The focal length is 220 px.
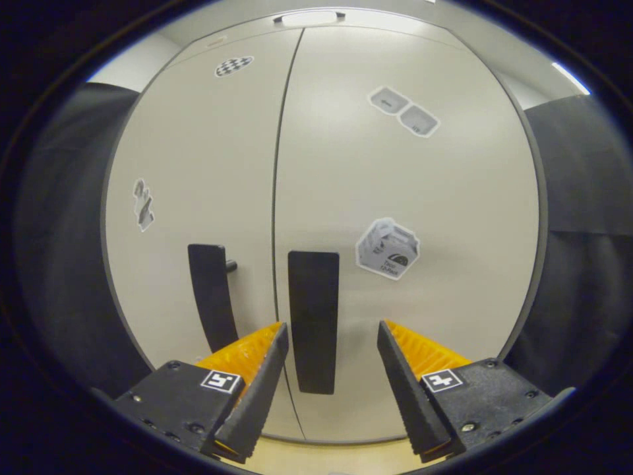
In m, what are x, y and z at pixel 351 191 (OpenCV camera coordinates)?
(0.025, -0.037, 0.147)

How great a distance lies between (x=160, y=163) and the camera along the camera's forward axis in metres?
0.158

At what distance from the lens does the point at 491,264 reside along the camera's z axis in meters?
0.136

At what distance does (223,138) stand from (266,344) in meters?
0.184

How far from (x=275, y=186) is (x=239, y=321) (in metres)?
0.134

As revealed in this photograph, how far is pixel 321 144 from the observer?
5.76 inches

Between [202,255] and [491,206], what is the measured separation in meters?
0.228

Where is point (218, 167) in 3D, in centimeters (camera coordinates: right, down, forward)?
(-8.3, -6.6, 15.5)

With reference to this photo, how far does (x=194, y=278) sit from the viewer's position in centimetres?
12.7

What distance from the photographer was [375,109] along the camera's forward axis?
139 mm

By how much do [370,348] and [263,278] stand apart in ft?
0.378

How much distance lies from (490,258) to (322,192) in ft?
0.515

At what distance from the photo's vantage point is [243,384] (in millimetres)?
67

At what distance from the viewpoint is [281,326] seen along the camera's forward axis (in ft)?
0.457

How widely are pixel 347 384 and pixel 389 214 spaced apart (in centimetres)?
19.1

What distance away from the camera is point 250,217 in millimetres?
156

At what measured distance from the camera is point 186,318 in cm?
17.2

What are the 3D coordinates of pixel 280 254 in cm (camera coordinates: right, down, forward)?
(-2.7, 1.5, 15.6)
